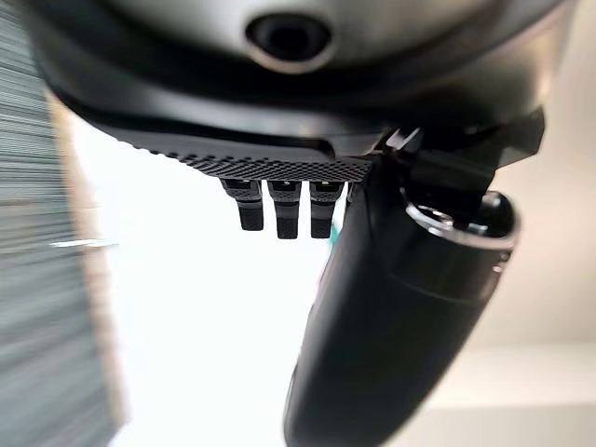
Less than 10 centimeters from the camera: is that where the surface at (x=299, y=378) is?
yep
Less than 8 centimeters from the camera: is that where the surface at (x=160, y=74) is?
yep
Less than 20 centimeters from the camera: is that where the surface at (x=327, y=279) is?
yep
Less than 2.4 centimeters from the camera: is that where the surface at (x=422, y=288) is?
nope
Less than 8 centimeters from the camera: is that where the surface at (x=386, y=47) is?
yep
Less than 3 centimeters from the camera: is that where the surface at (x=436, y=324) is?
nope
